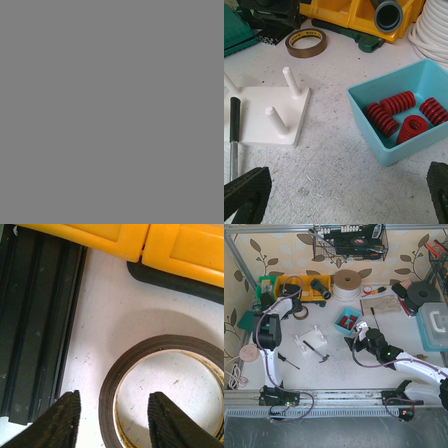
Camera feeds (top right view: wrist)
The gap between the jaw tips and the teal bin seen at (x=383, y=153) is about 11.9 centimetres.
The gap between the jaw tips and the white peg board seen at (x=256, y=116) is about 26.4 centimetres.
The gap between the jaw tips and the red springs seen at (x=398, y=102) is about 21.3 centimetres.
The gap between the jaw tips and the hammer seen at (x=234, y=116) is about 26.2 centimetres.
